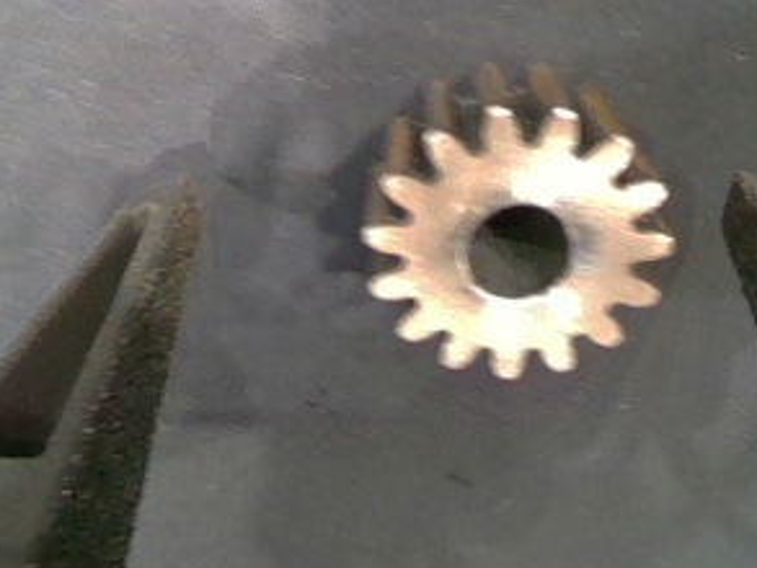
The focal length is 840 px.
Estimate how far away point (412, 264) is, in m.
0.114
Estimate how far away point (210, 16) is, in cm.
12.5
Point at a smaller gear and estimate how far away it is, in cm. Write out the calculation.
Position in the image: (479, 264)
Opposite edges: (366, 242), (665, 197)
Apparent span = √((665 − 366)² + (242 − 197)²) = 302 px
Real span ≈ 4.0 cm
Distance = focal length × real span / apparent span = 840 × 4.0 / 302 = 11.1 cm
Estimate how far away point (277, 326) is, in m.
0.149
